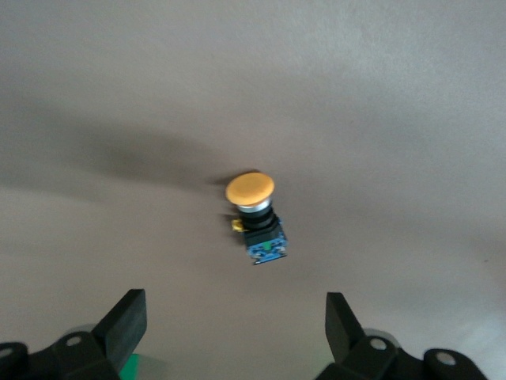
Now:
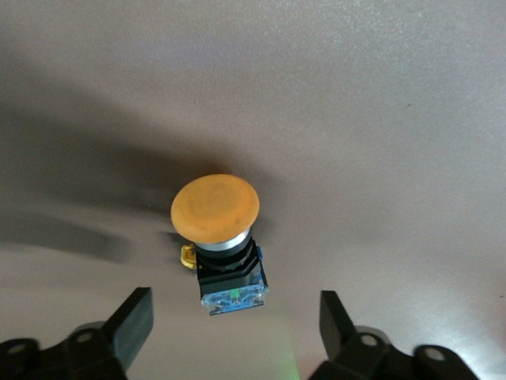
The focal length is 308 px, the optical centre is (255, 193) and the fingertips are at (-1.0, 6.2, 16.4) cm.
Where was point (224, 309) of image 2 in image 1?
[262, 259]
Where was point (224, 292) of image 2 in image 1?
[260, 244]
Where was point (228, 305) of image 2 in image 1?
[264, 256]
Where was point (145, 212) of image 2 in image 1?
[210, 200]
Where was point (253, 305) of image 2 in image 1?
[280, 256]
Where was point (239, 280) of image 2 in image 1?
[268, 234]
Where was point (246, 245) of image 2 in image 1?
[269, 211]
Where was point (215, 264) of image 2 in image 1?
[252, 223]
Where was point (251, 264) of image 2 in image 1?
[274, 225]
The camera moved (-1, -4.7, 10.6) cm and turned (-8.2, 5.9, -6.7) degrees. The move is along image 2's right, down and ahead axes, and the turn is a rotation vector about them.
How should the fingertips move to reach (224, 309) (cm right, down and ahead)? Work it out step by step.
In image 1: (262, 259)
Lens distortion: small
Corrected for the turn = (262, 259) rotated by (8.2, -5.9, 6.7) degrees = (225, 213)
Parallax in y = 213 − 309 = -96 px
Pixels from centre = 213 − 193 = 20 px
Depth = (focal length × move down − pixels from centre × move ahead) / parallax = (308 × (-4.7) − 20 × 10.6) / (-96) = (-1447.6 − 212) / (-96) = -1659.6 / (-96) = 17.3 cm
Right of the camera = (x − centre x) × depth / focal length = (224 − 255) × 17.3 / 308 = -1.7 cm
Down from the camera = (y − centre y) × depth / focal length = (309 − 193) × 17.3 / 308 = 6.5 cm
From the fingertips = (right, down, depth) − fingertips = (-1.7, 6.5, 17.3) − (-1.0, 6.2, 16.4) = (-0.7, 0.3, 0.9) cm
If I closed now, would that point be between the fingertips? maybe
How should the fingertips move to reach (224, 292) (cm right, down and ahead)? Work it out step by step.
In image 1: (260, 244)
Lens distortion: small
Corrected for the turn = (260, 244) rotated by (8.2, -5.9, 6.7) degrees = (225, 198)
Parallax in y = 198 − 292 = -94 px
Pixels from centre = 198 − 193 = 5 px
Depth = (focal length × move down − pixels from centre × move ahead) / parallax = (308 × (-4.7) − 5 × 10.6) / (-94) = (-1447.6 − 53) / (-94) = -1500.6 / (-94) = 16.0 cm
Right of the camera = (x − centre x) × depth / focal length = (224 − 255) × 16.0 / 308 = -1.6 cm
Down from the camera = (y − centre y) × depth / focal length = (292 − 193) × 16.0 / 308 = 5.1 cm
From the fingertips = (right, down, depth) − fingertips = (-1.6, 5.1, 16.0) − (-1.0, 6.2, 16.4) = (-0.6, -1.1, -0.4) cm
If I closed now, would that point be between the fingertips? maybe
